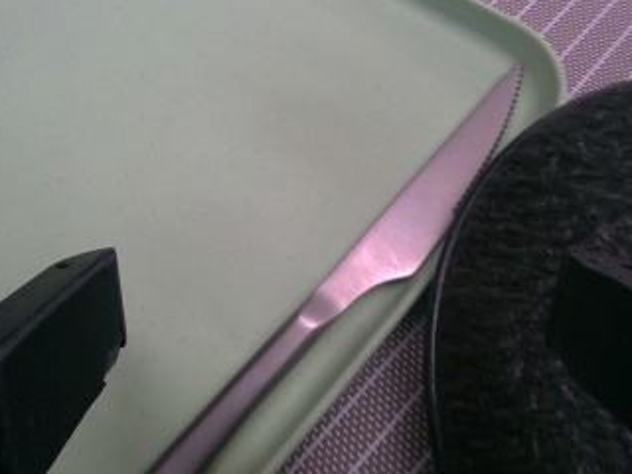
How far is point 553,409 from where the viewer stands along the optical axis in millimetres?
118

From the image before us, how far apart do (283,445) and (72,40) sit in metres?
0.189

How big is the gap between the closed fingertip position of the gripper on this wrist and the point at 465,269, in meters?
0.041

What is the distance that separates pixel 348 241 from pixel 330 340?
0.035 meters

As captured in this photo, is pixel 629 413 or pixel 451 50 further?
pixel 451 50

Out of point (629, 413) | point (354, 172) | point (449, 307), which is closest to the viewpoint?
point (629, 413)

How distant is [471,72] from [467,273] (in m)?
0.094

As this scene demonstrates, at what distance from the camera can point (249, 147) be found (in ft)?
0.541

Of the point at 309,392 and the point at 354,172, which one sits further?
the point at 354,172

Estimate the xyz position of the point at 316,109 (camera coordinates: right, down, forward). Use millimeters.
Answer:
(0, -51, 171)

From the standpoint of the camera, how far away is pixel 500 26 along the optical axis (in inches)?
6.78

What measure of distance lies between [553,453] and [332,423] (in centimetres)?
5.9

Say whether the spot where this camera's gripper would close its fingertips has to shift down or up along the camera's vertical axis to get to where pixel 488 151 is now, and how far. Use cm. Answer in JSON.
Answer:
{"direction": "up", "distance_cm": 3.7}

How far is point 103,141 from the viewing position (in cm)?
16.6

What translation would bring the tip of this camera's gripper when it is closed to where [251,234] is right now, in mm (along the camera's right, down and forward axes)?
(-26, -7, 39)

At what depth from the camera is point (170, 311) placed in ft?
0.462

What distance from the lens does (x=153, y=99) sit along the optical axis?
0.568 ft

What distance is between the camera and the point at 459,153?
15.9 cm

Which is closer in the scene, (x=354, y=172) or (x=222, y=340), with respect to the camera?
(x=222, y=340)

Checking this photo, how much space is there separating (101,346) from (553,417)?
0.375ft

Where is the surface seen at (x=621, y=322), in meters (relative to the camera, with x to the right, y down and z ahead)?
(0.052, 0.015, 0.075)

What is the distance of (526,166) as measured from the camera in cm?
13.7

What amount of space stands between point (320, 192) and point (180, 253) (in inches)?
2.16

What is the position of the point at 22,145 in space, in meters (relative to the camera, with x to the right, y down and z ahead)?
(-0.117, -0.037, 0.165)

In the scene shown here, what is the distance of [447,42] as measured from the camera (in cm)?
18.1

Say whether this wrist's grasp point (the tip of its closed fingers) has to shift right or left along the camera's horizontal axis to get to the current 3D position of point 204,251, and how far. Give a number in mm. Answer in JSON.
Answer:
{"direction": "left", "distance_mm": 42}

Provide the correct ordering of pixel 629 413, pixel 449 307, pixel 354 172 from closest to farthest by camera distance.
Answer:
pixel 629 413 < pixel 449 307 < pixel 354 172
